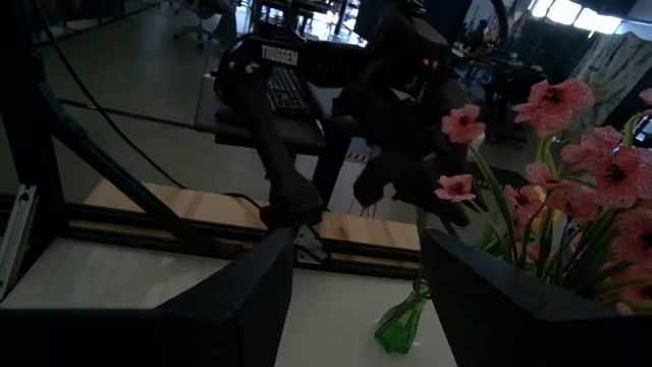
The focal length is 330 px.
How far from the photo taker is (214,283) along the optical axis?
0.221 feet

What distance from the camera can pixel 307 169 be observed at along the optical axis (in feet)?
3.253

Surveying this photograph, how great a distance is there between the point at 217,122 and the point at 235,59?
352mm

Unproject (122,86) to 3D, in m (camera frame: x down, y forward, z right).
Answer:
(-0.836, 2.743, -1.721)

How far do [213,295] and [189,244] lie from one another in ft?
1.787

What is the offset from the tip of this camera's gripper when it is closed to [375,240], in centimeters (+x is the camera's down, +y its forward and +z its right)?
(9.9, 61.9, 9.1)

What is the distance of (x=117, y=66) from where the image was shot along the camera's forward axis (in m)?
3.014

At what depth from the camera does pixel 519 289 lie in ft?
0.218

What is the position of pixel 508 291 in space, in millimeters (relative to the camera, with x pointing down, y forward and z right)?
(21, 66, 36)

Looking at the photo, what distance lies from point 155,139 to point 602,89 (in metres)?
5.663

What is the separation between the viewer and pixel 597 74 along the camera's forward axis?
468.7cm

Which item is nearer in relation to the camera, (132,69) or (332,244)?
(332,244)

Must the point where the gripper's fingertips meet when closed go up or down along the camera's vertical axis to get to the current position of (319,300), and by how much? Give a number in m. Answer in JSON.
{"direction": "down", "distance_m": 0.178}

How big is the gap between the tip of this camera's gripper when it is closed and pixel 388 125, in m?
0.266

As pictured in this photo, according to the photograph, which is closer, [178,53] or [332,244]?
[332,244]

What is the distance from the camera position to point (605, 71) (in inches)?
181.20

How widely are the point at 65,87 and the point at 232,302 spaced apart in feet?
10.570

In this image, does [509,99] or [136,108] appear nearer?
[136,108]

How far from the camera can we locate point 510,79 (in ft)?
13.991

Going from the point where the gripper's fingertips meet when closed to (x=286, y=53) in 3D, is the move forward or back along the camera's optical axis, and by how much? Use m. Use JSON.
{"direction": "forward", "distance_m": 0.352}

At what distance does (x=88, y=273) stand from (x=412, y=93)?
523 millimetres

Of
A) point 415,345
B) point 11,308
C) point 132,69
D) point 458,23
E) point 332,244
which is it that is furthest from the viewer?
point 132,69

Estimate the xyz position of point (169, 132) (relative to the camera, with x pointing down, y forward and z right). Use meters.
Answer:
(-0.401, 2.439, -1.178)

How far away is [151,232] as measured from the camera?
573 millimetres

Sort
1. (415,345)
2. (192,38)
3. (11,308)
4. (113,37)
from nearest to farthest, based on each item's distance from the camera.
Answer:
(11,308) → (415,345) → (113,37) → (192,38)

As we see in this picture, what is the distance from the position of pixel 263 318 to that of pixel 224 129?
2.713 feet

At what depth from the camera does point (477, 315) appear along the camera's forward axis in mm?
74
